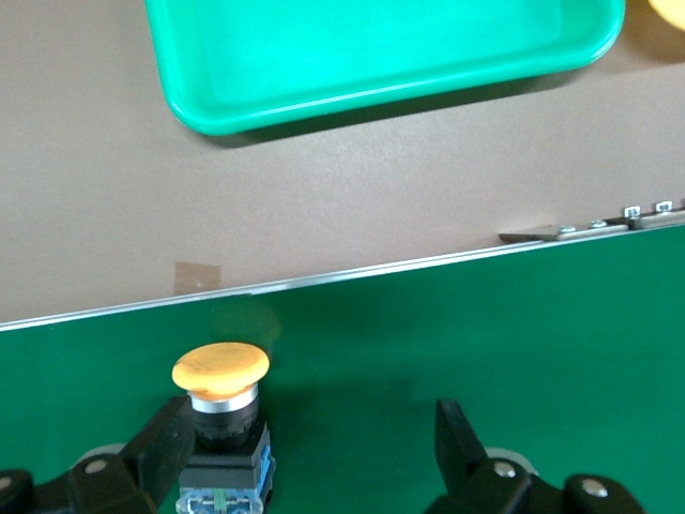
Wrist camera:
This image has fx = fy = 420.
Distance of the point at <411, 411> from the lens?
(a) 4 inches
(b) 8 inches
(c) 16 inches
b
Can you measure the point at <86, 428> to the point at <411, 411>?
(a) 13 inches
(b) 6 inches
b
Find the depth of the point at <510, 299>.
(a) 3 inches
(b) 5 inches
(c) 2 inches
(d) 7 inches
d
